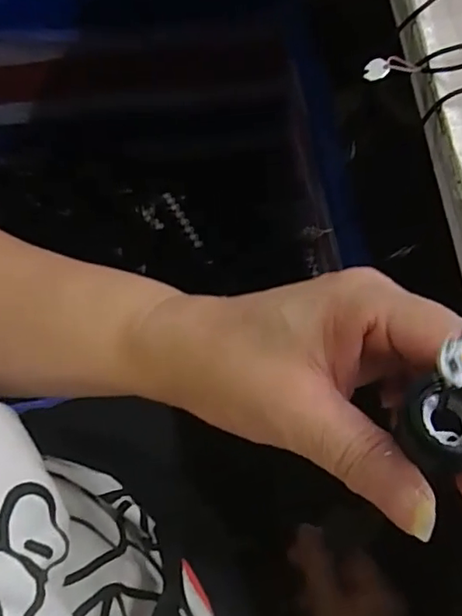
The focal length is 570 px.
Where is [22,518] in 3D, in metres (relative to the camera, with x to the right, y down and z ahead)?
(-0.069, 0.073, 0.205)

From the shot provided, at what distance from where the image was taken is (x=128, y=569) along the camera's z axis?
268 millimetres

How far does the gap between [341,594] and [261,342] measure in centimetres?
23.2

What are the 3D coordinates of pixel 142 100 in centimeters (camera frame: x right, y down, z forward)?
(-14.3, -35.5, 103.6)

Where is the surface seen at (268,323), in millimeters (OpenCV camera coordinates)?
(13, 5, 181)

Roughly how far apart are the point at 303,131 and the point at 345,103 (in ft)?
0.312

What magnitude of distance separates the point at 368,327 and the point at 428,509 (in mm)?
55

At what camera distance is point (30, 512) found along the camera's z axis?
0.210 m

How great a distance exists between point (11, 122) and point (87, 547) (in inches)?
37.85

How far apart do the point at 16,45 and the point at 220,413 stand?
0.909 m

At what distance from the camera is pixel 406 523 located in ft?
0.495

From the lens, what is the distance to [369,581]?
33.0cm

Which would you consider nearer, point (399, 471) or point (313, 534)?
point (399, 471)

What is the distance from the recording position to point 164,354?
0.197 metres

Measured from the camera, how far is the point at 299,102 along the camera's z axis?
3.375ft

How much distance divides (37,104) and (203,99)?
0.278m

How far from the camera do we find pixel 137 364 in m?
0.209

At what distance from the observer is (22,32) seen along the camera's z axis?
0.912 meters

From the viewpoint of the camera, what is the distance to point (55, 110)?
3.462 ft
